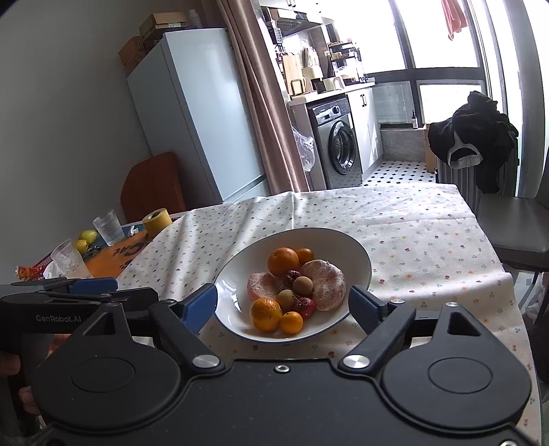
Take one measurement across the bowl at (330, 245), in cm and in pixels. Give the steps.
True span ≈ 19.6 cm
Edges: (215, 314), (368, 256)
Span in the image = √((368 − 215)² + (314 − 256)²) = 164 px
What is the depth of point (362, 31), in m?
2.08
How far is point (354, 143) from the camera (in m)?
2.06
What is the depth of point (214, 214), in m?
0.65
